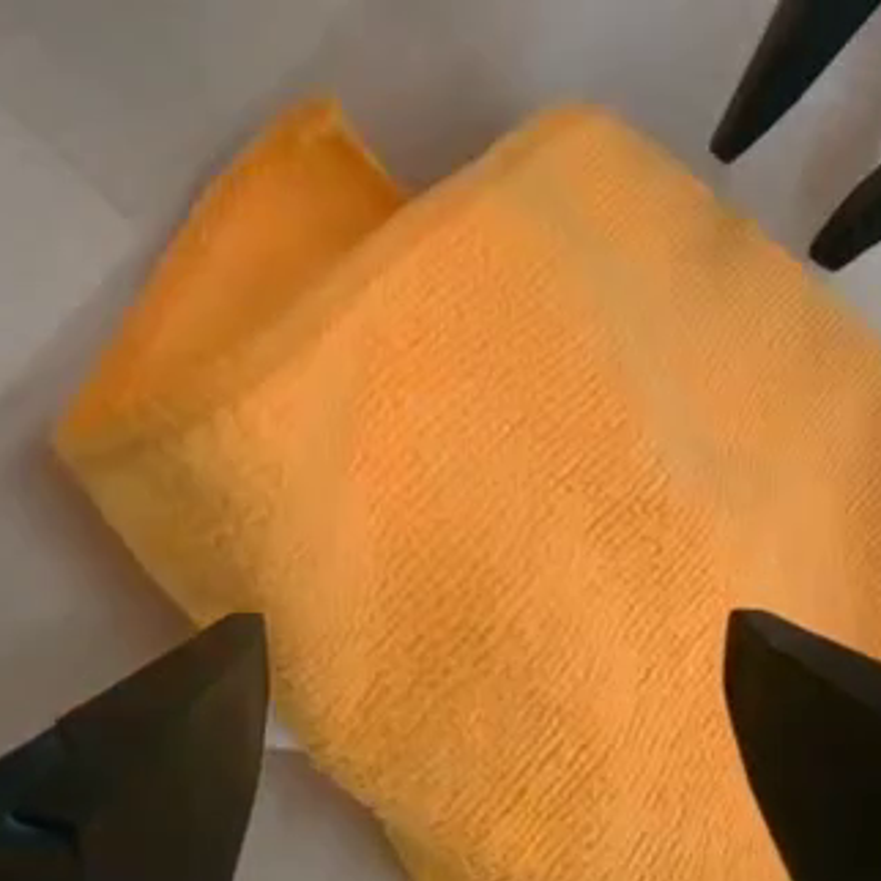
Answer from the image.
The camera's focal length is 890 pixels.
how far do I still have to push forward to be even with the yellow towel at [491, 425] About 1.5 inches.
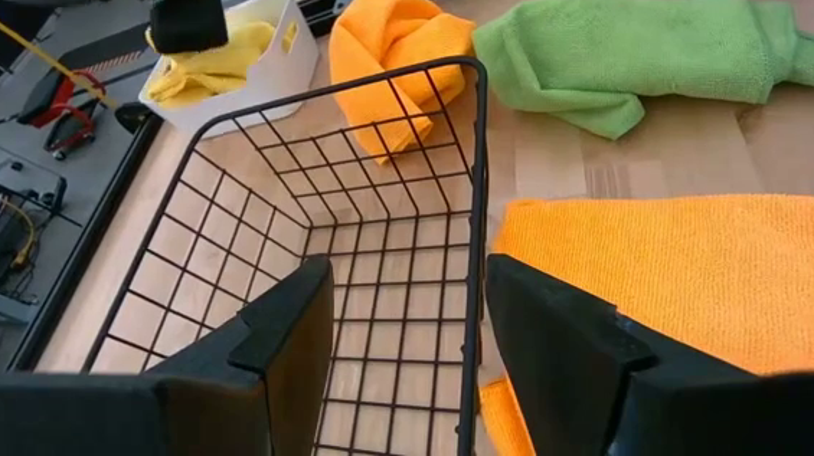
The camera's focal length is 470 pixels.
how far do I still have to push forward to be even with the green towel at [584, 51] About 9.5 inches.
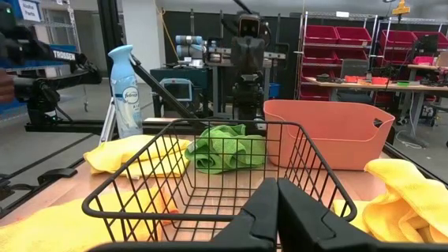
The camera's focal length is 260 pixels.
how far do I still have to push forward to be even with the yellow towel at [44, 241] About 5.1 inches.
